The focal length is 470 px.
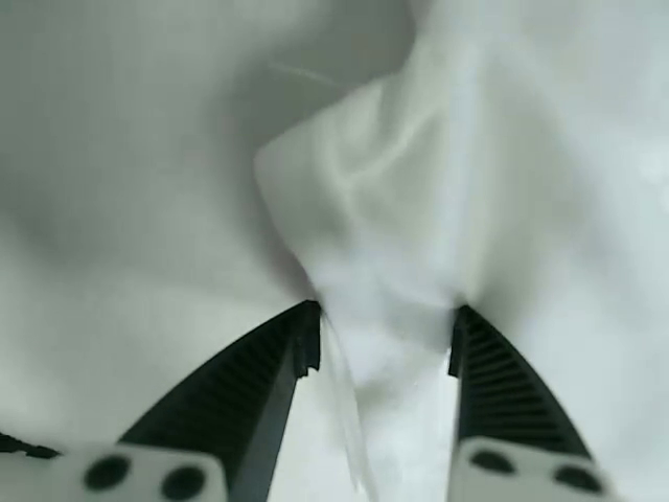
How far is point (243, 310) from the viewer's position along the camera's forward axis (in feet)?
0.394

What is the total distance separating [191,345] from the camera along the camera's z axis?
12.8cm

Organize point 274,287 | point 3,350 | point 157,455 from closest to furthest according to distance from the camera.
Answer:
point 157,455
point 274,287
point 3,350

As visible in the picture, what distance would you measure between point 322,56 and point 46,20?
0.051 m

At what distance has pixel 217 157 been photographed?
96 millimetres

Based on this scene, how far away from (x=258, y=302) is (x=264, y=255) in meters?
0.014

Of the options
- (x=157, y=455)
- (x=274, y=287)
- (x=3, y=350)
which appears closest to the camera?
(x=157, y=455)

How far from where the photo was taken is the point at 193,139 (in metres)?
0.095

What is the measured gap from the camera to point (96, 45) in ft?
0.287

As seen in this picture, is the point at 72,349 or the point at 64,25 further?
the point at 72,349

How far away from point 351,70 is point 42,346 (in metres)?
0.118

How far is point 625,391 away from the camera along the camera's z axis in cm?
11.4

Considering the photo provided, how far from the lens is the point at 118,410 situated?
0.147 meters

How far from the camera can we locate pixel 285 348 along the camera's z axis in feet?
0.357

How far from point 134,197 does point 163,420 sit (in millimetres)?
48

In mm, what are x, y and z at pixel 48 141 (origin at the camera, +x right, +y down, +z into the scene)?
(-62, -23, 100)

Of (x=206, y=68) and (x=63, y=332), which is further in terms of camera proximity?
(x=63, y=332)

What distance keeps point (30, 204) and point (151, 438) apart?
0.209ft

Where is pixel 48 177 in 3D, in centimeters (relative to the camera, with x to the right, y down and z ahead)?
(-6.5, -1.6, 10.4)

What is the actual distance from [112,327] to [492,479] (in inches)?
4.05

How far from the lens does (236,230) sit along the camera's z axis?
108 millimetres

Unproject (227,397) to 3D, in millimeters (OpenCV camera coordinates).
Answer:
(-23, 29, 93)

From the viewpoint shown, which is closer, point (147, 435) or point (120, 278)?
point (147, 435)
